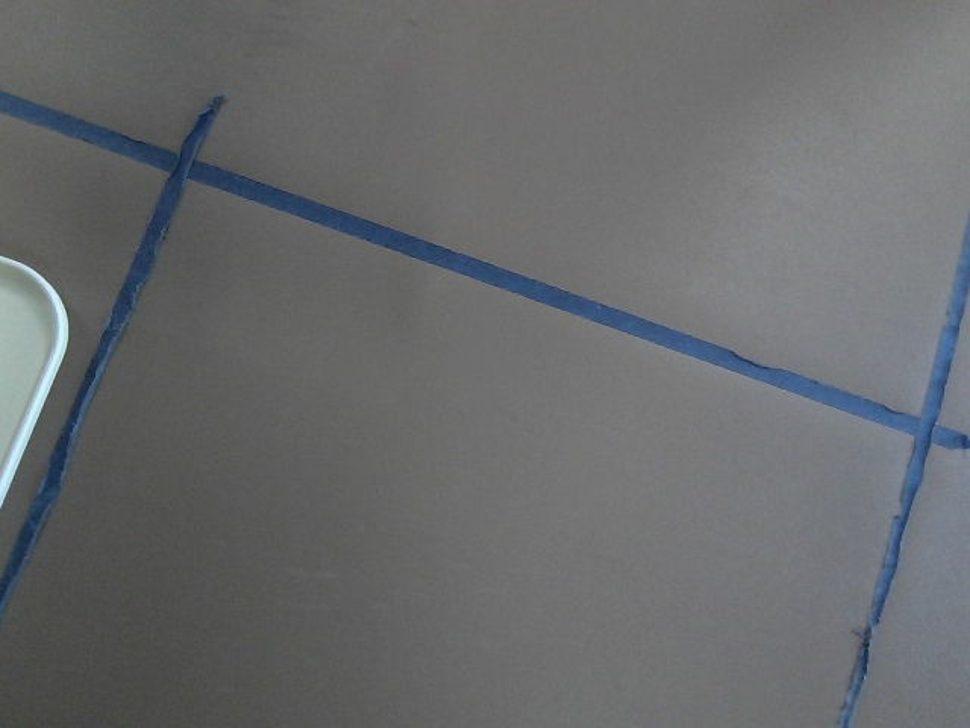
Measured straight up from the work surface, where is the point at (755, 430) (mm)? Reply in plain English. Its height is 0 millimetres.
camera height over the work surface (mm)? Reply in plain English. The camera is at 344 millimetres.
